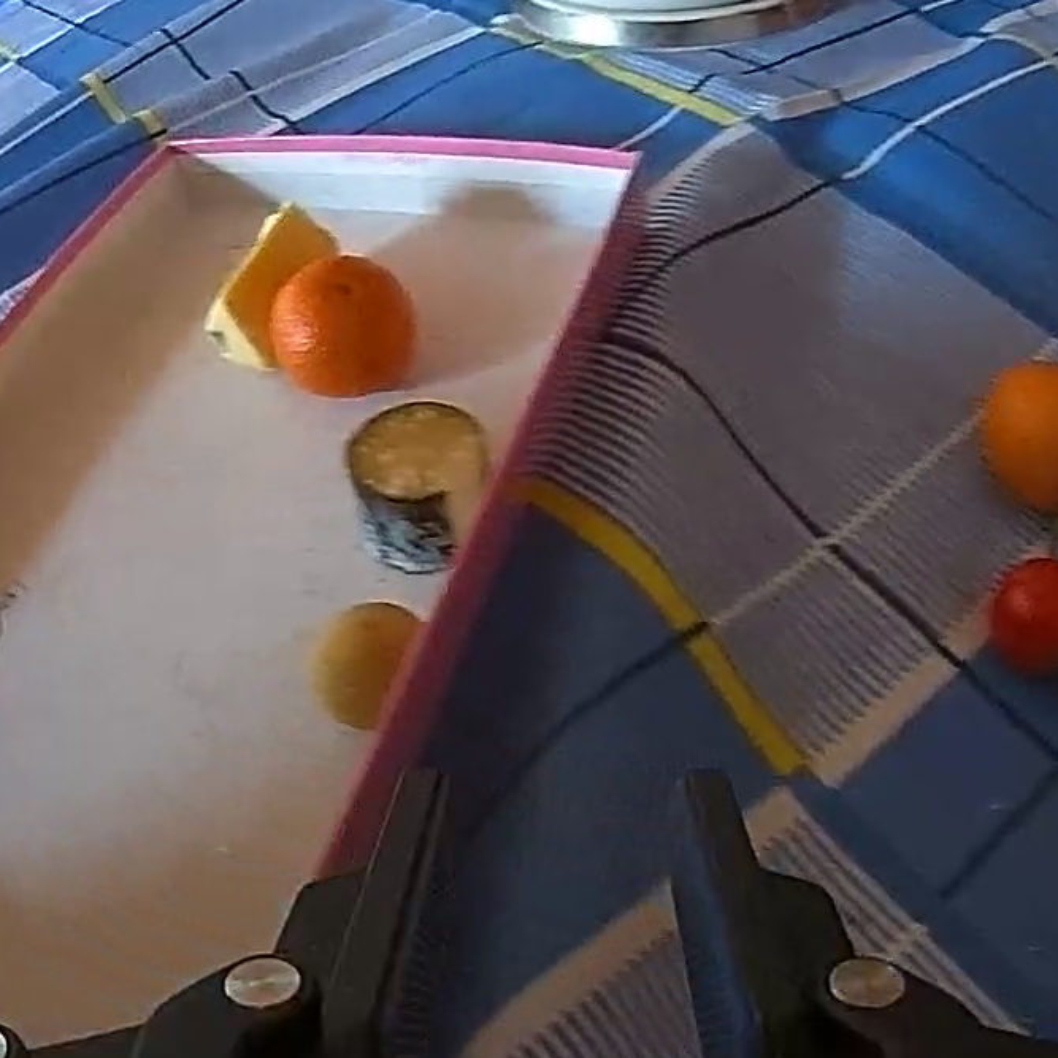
Question: need width of the orange near [340, 327]
Answer: The true width of the orange near [340, 327] is 0.040 m.

Question: Judging from the image, how far is the orange near [340, 327] from the small round tan fruit near [365, 643]?
Answer: The orange near [340, 327] and the small round tan fruit near [365, 643] sit about 0.093 m from each other.

Question: Which is the closer of the two, the orange near [340, 327] or the small round tan fruit near [365, 643]?
Answer: Of the orange near [340, 327] and the small round tan fruit near [365, 643], nearest the camera position is the small round tan fruit.

